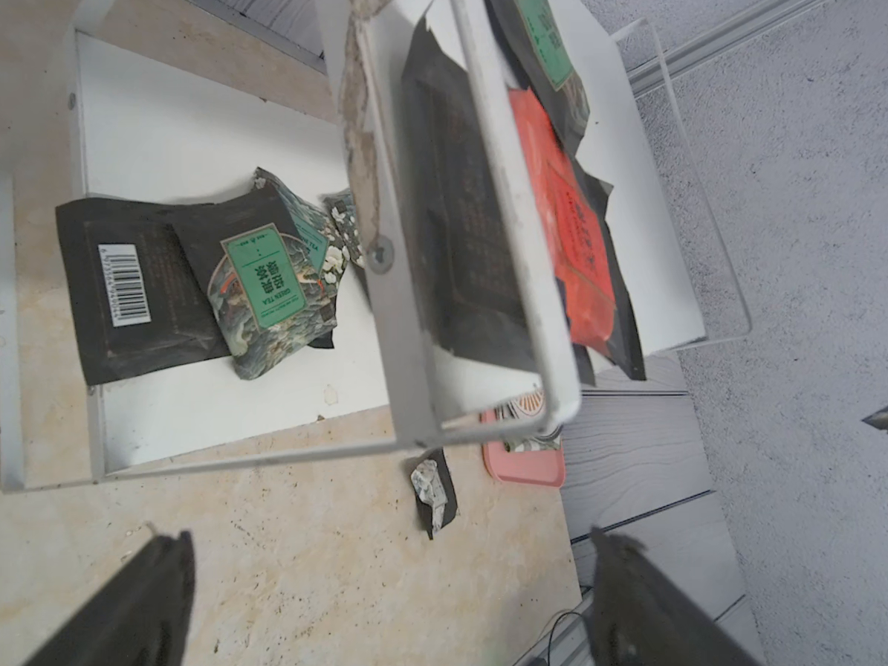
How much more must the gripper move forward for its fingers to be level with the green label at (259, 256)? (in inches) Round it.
Around 7 in forward.
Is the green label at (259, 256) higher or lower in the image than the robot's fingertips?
The green label at (259, 256) is higher in the image.
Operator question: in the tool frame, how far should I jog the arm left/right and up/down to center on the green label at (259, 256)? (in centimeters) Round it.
It's 6 cm left and 3 cm down in the gripper's frame.
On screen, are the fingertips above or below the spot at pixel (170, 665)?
In the photo, the fingertips are above the spot at pixel (170, 665).
